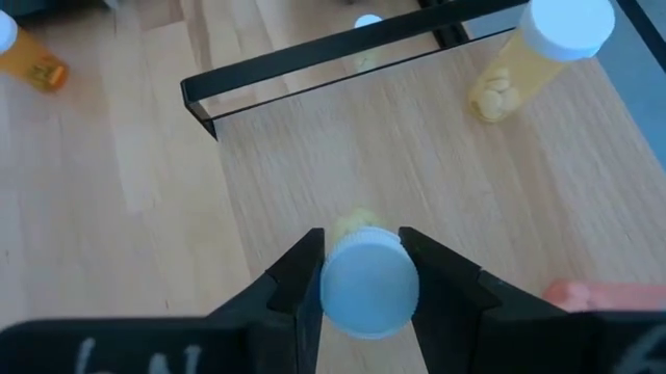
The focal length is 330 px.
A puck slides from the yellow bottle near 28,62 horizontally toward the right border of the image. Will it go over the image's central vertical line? yes
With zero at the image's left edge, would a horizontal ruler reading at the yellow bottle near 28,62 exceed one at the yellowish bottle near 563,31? no
